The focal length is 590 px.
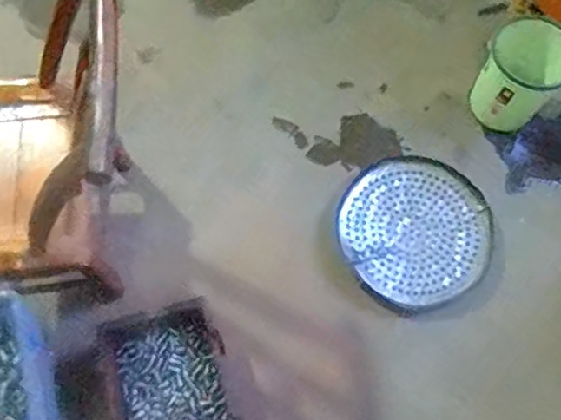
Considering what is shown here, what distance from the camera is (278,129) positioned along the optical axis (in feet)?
5.308

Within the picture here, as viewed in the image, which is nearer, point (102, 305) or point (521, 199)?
point (102, 305)

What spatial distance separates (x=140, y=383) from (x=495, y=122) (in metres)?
1.090

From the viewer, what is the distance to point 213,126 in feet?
5.390

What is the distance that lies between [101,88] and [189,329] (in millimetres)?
653

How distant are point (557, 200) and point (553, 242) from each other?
122 mm

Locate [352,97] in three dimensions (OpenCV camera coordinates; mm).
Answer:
(199, -313, 1651)

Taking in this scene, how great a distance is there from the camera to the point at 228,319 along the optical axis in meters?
1.471

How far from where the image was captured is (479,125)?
5.252ft

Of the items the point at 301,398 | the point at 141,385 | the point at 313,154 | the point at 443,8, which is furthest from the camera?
the point at 443,8

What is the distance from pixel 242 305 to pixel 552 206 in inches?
32.66

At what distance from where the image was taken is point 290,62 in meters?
1.707

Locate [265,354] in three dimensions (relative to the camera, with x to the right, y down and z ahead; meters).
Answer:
(-0.037, 0.356, 1.463)

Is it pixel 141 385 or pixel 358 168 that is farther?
pixel 358 168

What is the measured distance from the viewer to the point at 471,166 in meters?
1.570

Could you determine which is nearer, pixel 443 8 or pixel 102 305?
pixel 102 305

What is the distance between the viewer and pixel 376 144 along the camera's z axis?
1582mm

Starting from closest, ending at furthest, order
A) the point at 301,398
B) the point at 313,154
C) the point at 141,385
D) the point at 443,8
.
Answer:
the point at 141,385 < the point at 301,398 < the point at 313,154 < the point at 443,8

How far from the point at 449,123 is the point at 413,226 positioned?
32.1 cm

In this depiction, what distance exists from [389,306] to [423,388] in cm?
20.5

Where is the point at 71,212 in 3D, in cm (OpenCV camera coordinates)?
(-39.0, 0.4, 110.8)

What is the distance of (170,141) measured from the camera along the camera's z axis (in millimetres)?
1623

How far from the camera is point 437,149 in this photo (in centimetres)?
158.3
